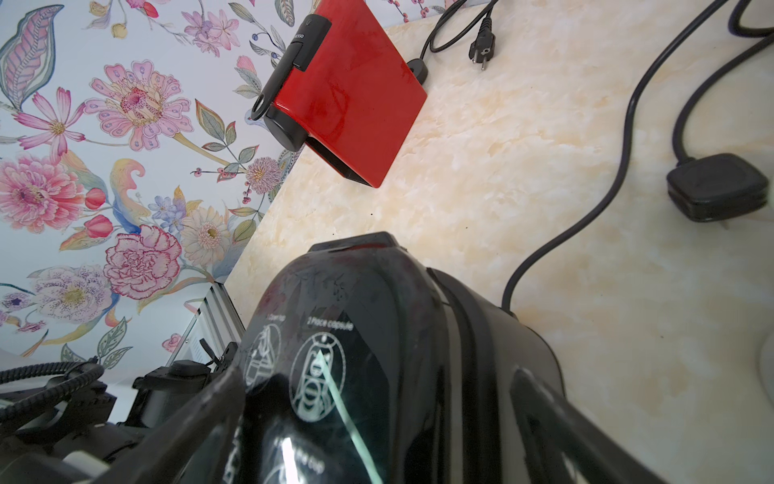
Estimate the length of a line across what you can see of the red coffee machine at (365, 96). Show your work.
True size ≈ 21.5 cm
Opposite edges: (284, 53), (413, 121)
Size in the image = √((413 − 284)² + (121 − 53)²) = 146 px
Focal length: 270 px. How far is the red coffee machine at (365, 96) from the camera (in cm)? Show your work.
Depth = focal length × true size ÷ size in the image = 270 × 21.5 ÷ 146 = 39.8 cm
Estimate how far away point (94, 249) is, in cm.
53.9
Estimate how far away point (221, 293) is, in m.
0.66
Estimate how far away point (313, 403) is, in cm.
7.8
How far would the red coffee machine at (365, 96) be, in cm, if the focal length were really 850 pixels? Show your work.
Depth = focal length × true size ÷ size in the image = 850 × 21.5 ÷ 146 = 125.2 cm
